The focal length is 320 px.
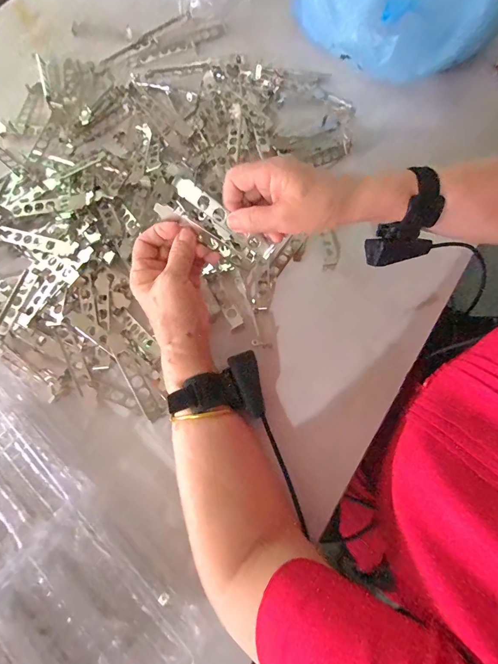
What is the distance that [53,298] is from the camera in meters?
0.41

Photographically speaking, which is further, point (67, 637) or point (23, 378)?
point (23, 378)

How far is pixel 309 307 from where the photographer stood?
0.42 metres

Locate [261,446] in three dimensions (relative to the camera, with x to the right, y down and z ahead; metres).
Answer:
(0.014, 0.121, 0.340)

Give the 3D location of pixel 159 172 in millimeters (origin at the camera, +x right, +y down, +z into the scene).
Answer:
(-124, -220, 451)

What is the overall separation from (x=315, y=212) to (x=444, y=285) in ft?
0.76

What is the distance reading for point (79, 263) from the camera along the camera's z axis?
1.339 feet

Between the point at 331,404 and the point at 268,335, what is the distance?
0.377ft

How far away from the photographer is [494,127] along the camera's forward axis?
0.53 metres

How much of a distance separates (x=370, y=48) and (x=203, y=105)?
25.8cm

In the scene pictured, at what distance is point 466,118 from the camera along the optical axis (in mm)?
512

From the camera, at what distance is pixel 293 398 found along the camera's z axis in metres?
0.39

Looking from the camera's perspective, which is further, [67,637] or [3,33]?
[3,33]

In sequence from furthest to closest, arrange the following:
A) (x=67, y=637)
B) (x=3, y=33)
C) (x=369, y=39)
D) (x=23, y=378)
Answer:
(x=3, y=33)
(x=369, y=39)
(x=23, y=378)
(x=67, y=637)

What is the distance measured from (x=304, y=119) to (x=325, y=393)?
0.42 m

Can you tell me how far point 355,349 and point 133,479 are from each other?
11.98 inches

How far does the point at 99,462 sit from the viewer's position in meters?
0.35

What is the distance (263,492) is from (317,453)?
0.09 meters

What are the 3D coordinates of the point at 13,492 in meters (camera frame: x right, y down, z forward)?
(-0.238, 0.162, 0.331)

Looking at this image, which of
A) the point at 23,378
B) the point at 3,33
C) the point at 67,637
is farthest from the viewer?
the point at 3,33

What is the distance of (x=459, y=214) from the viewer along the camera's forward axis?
12.83 inches

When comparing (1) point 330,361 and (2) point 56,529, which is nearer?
(2) point 56,529

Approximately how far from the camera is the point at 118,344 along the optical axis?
1.272 ft
